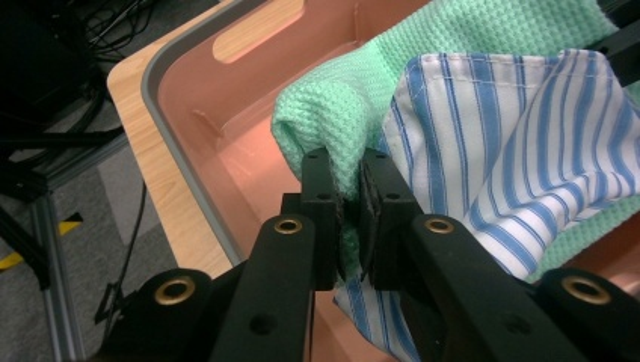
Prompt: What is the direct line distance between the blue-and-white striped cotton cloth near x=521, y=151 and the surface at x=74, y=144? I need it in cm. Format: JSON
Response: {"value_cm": 141.0}

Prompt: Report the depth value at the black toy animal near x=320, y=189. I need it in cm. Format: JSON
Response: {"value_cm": null}

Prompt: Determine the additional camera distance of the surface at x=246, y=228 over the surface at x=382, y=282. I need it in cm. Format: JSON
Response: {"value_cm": 11.2}

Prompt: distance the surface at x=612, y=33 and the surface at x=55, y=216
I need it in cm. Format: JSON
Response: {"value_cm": 145.3}

